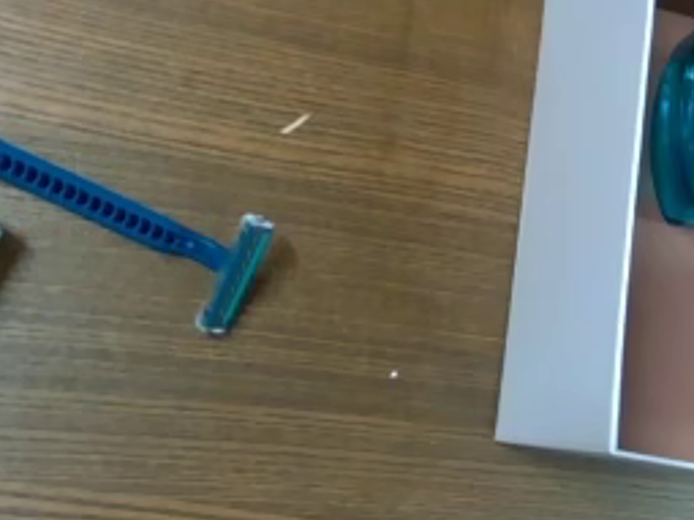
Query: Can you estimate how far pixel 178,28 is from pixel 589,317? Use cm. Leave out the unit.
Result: 18.1
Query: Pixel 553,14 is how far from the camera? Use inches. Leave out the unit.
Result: 13.4
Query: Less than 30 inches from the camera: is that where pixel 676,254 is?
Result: Yes
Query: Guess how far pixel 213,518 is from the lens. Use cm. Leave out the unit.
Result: 30.2
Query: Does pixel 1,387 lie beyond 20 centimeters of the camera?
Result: Yes
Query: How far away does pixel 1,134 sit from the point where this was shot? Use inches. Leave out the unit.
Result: 12.2
